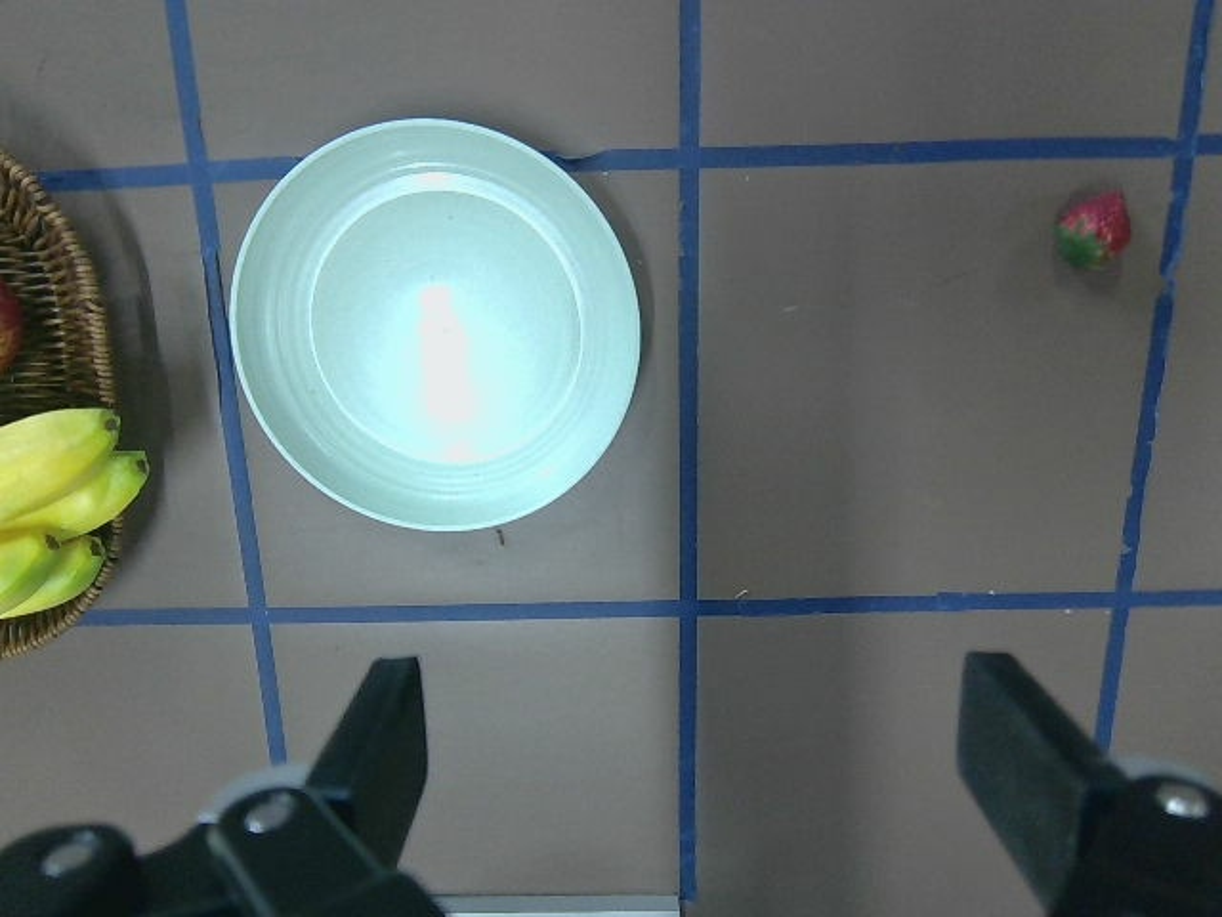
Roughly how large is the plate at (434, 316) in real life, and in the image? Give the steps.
True size ≈ 19.6 cm
Edge pixels: (434, 121), (434, 530)
Size in pixels = 530 - 121 = 409 px
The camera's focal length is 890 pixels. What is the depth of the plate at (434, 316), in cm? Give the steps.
Depth = focal length × true size / size in pixels = 890 × 19.6 / 409 = 42.7 cm
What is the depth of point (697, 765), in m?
0.52
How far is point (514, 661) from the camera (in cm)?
50.2
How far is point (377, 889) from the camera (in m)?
0.08
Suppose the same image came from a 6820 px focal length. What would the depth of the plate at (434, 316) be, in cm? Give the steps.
Depth = focal length × true size / size in pixels = 6820 × 19.6 / 409 = 326.8 cm
